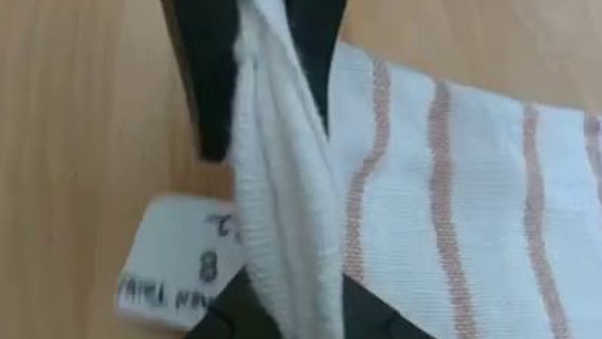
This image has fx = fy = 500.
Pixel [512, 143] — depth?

19.1 centimetres.

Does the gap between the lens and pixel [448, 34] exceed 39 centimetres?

No.

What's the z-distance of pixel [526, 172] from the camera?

18.6 centimetres.

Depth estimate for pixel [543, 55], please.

23.2 centimetres.

